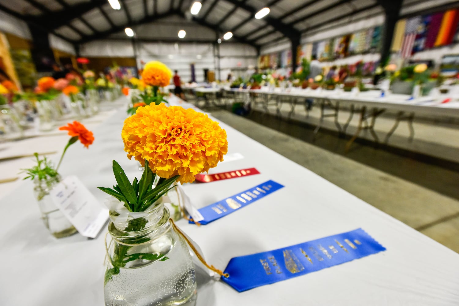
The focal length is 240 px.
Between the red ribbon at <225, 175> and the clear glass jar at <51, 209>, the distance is 29 cm.
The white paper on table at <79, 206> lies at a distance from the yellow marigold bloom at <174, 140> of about 24 cm.
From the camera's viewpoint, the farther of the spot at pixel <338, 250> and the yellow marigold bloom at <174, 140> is the spot at pixel <338, 250>.
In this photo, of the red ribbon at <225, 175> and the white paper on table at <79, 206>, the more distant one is the red ribbon.
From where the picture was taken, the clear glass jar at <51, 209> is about 33 cm away.
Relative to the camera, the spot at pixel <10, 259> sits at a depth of 29 cm.
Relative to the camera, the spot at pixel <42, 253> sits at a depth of 30 cm.
